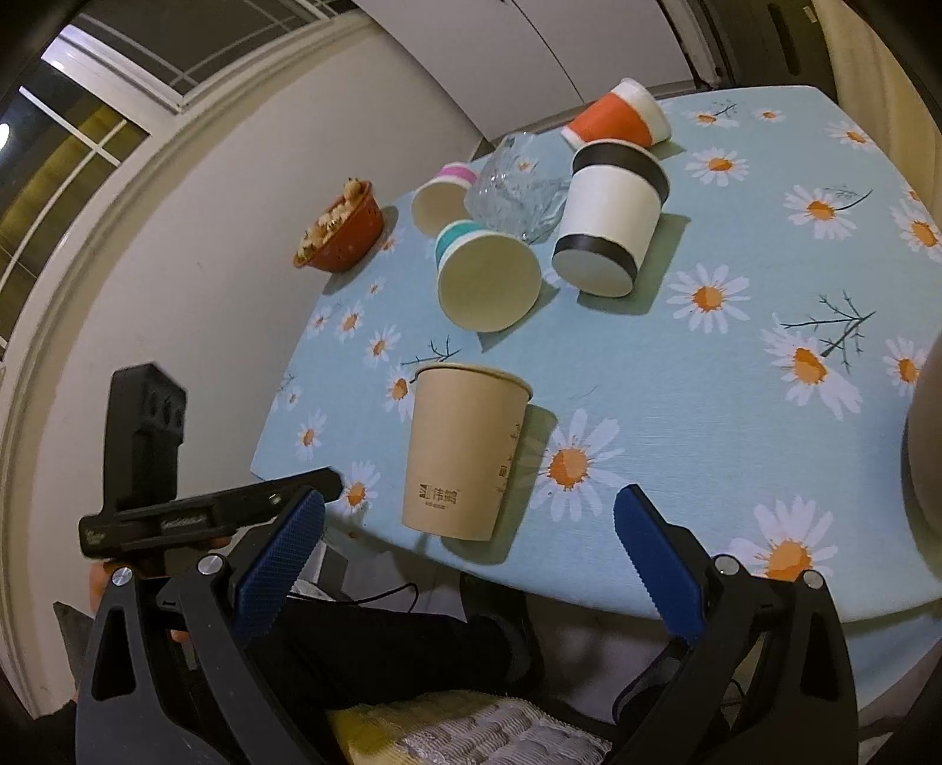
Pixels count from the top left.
1. Sanity check: how long is the tan paper cup seen at x=469, y=410 really? Give it in cm. No need to be exact. Tell me briefly.
around 9 cm
2. 4.2 cm wide hole, the tan paper cup seen at x=469, y=410 pass or not
True or false?
False
3. Which of the two, the tan paper cup seen at x=469, y=410 or the orange cup seen at x=629, y=115, is further from the camera? Tell me briefly.
Farther: the orange cup
4. How much distance separates the camera from the teal-banded cup seen at x=488, y=275? Give it in cm. No need to be exact. Answer in a sentence.
It's 24 cm away.
